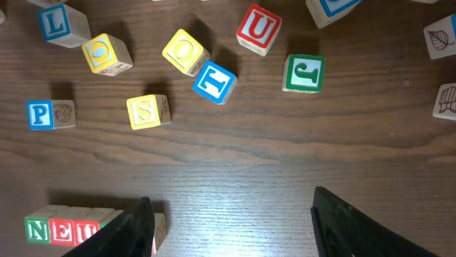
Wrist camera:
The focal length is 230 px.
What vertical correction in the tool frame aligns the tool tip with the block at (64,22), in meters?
0.07 m up

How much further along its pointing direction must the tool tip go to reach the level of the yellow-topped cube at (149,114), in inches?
5 in

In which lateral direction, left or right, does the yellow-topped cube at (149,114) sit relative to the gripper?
Left

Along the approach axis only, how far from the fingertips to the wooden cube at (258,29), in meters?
0.14 m

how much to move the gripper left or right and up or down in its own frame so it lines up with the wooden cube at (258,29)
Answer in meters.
0.03 m right, 0.07 m up

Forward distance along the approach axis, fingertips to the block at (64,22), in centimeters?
17 cm

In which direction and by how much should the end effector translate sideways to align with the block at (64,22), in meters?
0.16 m left

